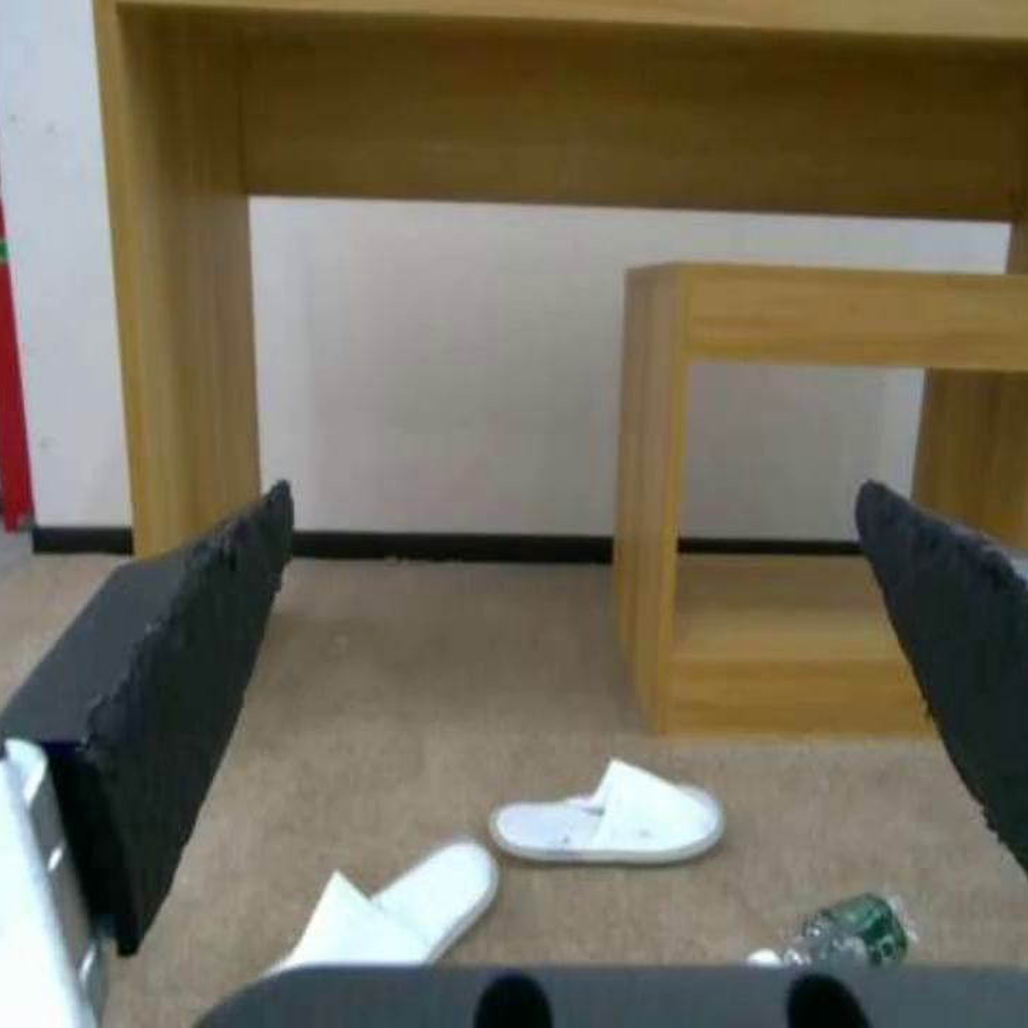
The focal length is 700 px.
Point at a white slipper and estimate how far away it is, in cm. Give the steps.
Position in the image: (643, 818)
Endpoints: (496, 812), (721, 812)
Span in the image = 721 - 496 = 225 px
Physical span ~ 23.3 cm
Depth = focal length * physical span / span in the image = 700 * 23.3 / 225 = 72.5 cm
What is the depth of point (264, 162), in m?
1.080
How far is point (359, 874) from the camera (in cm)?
67.4
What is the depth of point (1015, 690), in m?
0.087
